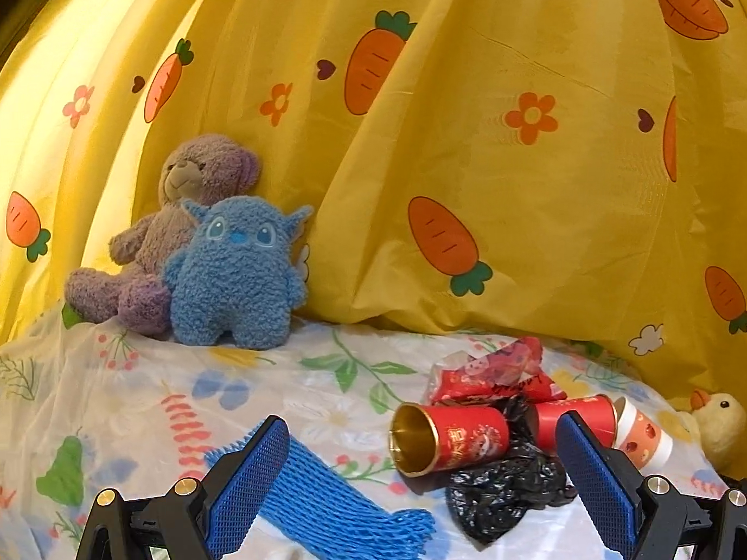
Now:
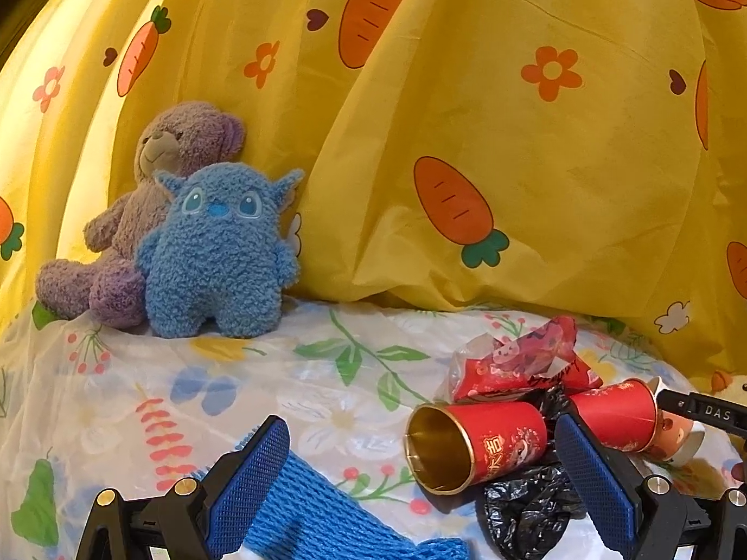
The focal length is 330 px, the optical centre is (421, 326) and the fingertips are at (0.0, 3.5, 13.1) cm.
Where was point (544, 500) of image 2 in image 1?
[500, 485]
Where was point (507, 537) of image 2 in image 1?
[469, 516]
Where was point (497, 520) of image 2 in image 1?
[461, 501]
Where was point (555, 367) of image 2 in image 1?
[521, 380]
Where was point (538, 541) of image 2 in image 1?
[497, 522]
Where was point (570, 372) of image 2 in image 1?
[532, 383]
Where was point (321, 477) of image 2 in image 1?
[318, 458]
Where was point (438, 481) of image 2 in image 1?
[412, 467]
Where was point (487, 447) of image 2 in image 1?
[450, 435]
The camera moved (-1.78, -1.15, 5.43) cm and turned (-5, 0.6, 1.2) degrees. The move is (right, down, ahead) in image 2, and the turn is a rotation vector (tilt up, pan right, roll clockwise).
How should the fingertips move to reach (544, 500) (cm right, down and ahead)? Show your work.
Same point in image 1: (500, 485)
Lens distortion: too large to triangulate
Depth ≈ 17.2 cm
Right of the camera ≈ 7.5 cm
Down from the camera ≈ 10.6 cm
From the fingertips = (right, down, depth) - fingertips = (7.5, 10.6, 17.2) - (0.0, 3.5, 13.1) = (7.5, 7.1, 4.1) cm
Would closing now pinch that exact spot? no
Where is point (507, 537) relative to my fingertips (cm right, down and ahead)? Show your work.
Same point in image 1: (469, 516)
Lens distortion: too large to triangulate
Depth ≈ 16.7 cm
Right of the camera ≈ 5.2 cm
Down from the camera ≈ 12.9 cm
From the fingertips = (right, down, depth) - fingertips = (5.2, 12.9, 16.7) - (0.0, 3.5, 13.1) = (5.2, 9.4, 3.6) cm
Would closing now pinch that exact spot? no
